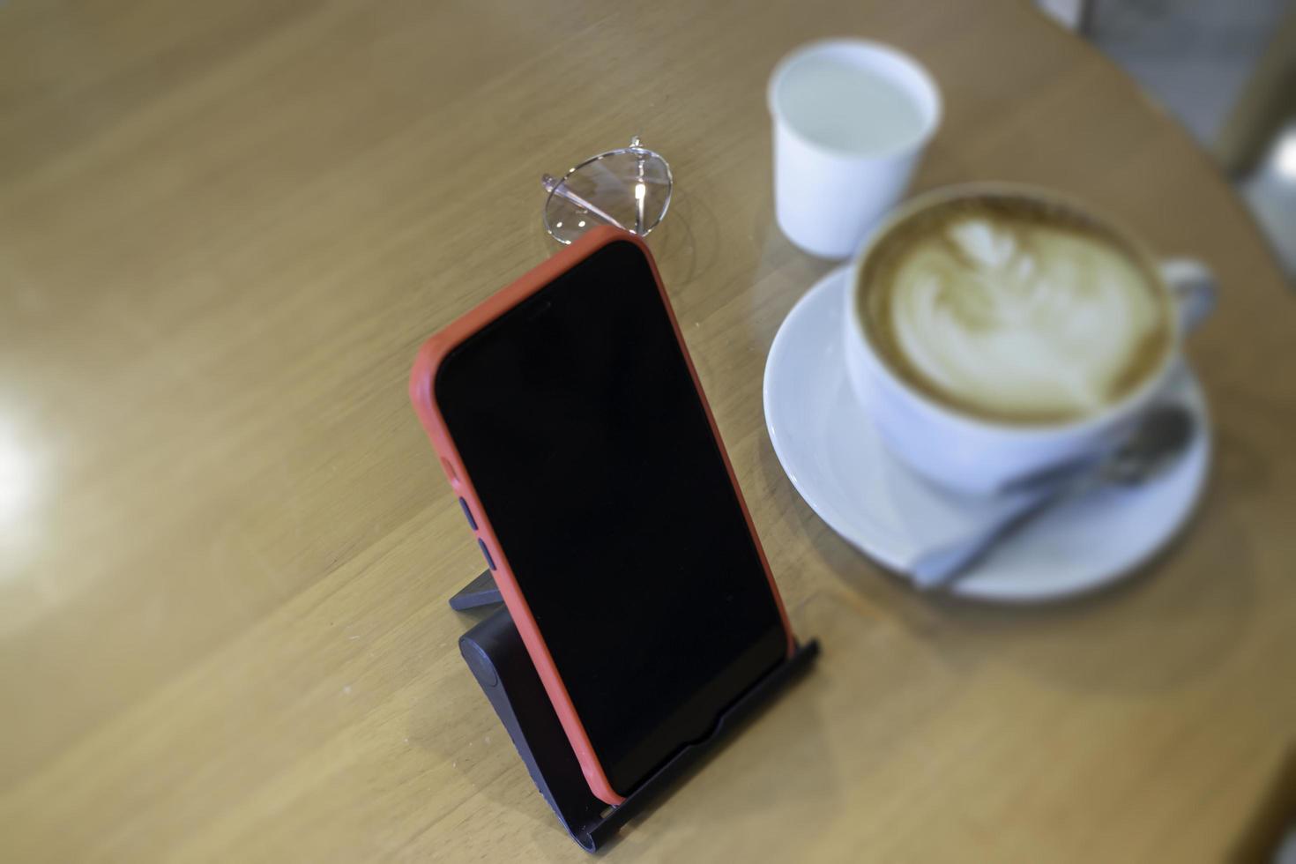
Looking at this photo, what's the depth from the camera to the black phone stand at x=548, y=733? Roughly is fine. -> 20 inches
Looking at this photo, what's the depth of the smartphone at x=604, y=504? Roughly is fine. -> 19 inches
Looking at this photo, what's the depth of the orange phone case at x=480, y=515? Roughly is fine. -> 18 inches
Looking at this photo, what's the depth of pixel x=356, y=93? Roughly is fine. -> 26 inches
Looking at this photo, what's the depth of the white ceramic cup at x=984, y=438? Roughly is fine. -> 16 inches
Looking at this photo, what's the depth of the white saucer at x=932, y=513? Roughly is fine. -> 18 inches
